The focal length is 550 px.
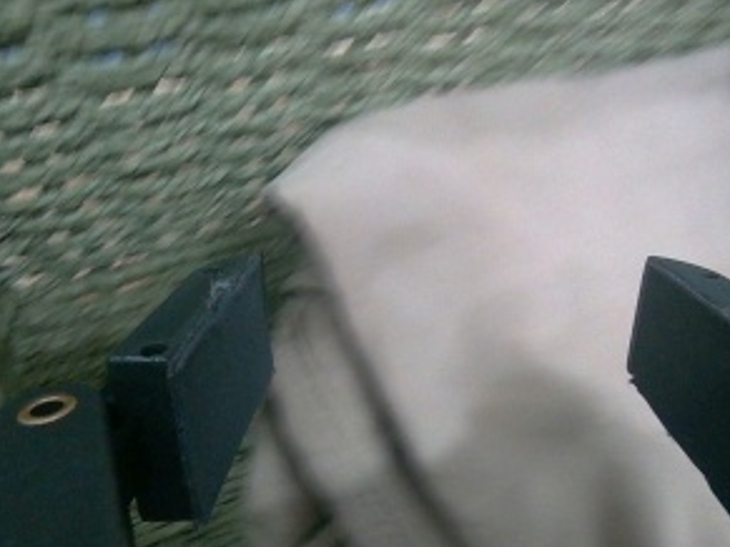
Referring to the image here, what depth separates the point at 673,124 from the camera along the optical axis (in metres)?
0.16

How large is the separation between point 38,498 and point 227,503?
0.09 m

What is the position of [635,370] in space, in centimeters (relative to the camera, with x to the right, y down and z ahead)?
(5.1, 1.8, 9.9)

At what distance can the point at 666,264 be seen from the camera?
0.300ft

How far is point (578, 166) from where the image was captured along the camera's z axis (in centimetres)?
15.3

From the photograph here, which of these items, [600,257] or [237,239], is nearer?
[600,257]

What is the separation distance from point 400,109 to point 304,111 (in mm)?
27

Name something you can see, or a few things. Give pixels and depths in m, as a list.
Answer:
- beige folded cloth (570, 284): 0.142 m
- basket (58, 124): 0.119 m

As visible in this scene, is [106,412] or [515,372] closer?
[106,412]

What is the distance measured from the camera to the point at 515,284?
137 millimetres

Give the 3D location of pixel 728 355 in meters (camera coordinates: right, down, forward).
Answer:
(0.052, 0.012, 0.074)

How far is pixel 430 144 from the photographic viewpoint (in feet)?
0.47

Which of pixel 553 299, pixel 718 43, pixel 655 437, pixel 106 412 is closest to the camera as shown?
pixel 106 412

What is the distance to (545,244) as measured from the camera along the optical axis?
143 mm

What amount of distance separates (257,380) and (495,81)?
4.46 inches

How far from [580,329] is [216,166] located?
10.4 cm

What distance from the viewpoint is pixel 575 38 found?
157 mm

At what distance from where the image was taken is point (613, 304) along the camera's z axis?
143mm
